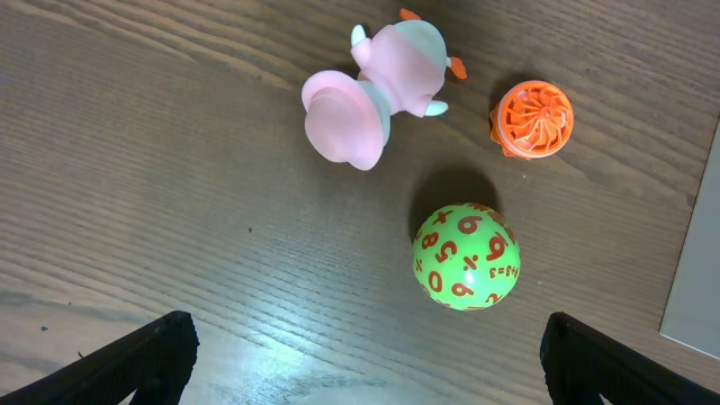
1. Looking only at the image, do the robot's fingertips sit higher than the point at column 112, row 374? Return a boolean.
True
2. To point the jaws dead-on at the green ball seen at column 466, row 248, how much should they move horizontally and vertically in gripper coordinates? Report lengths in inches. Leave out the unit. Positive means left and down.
[-2.3, 1.5]
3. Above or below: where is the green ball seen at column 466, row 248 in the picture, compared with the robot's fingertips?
Above
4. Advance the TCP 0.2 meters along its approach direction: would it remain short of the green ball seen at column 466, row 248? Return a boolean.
False
